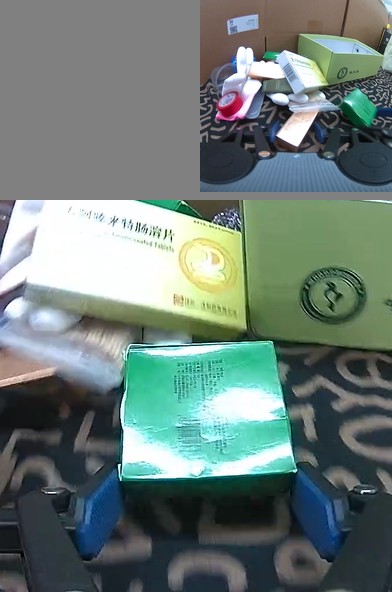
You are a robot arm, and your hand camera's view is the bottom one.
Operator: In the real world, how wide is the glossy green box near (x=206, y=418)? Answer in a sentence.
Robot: It measures about 52 millimeters.
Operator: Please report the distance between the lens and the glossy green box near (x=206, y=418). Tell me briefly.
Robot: Estimated at 139 millimeters.
